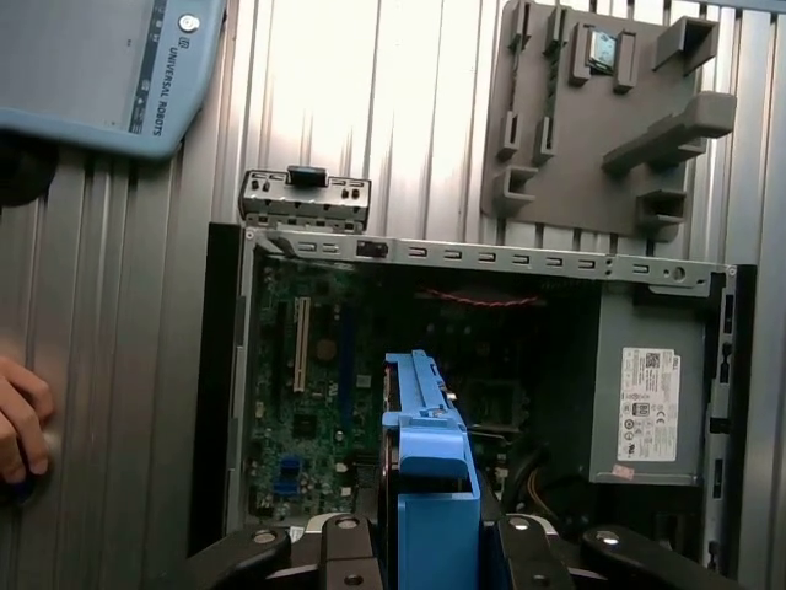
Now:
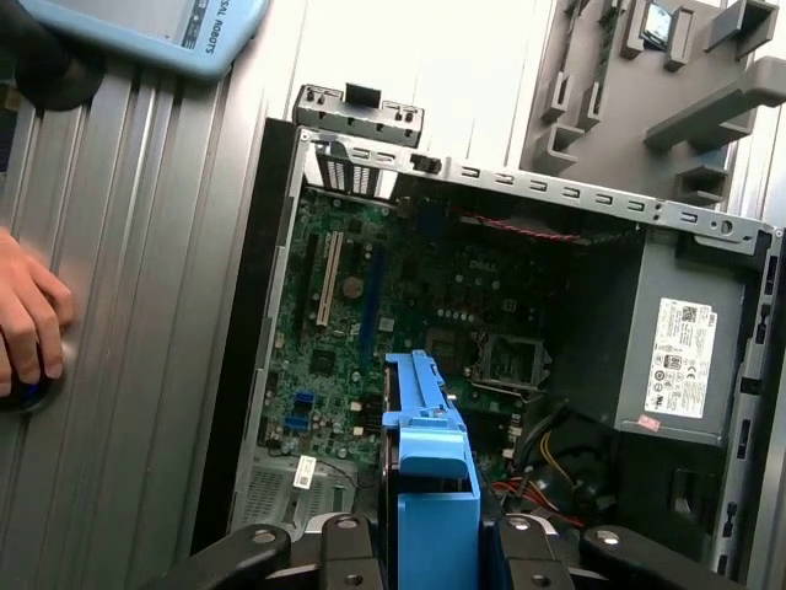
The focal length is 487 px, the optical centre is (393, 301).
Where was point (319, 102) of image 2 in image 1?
[265, 189]
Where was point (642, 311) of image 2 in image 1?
[605, 363]
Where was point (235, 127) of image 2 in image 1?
[192, 203]
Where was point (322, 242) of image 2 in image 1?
[291, 308]
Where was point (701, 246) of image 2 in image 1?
[656, 294]
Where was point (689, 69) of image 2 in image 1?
[638, 90]
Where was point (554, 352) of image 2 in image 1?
[531, 392]
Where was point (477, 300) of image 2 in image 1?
[450, 347]
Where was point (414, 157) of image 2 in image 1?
[360, 243]
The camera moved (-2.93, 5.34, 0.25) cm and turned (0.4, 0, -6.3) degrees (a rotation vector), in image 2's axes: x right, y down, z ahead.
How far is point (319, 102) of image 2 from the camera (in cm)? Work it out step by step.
Match in image 1: (265, 189)
Lens distortion: small
Without the rotation = (265, 189) rotated by (-0.4, 0, 6.3) degrees = (278, 179)
Parallax in y = 179 - 102 = 77 px
Pixels from centre = 179 - 301 = -122 px
Depth = (focal length * move down - pixels from centre * move ahead) / parallax = (487 * 5.34 - (-122) * 0.25) / 77 = (2600.58 - (-30.5)) / 77 = 2631.08 / 77 = 34.2 cm
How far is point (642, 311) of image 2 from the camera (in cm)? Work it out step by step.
Match in image 1: (605, 363)
Lens distortion: small
Without the rotation = (605, 363) rotated by (-0.4, 0, 6.3) degrees = (597, 389)
Parallax in y = 389 - 311 = 78 px
Pixels from centre = 389 - 301 = 88 px
Depth = (focal length * move down - pixels from centre * move ahead) / parallax = (487 * 5.34 - 88 * 0.25) / 78 = (2600.58 - 22) / 78 = 2578.58 / 78 = 33.1 cm
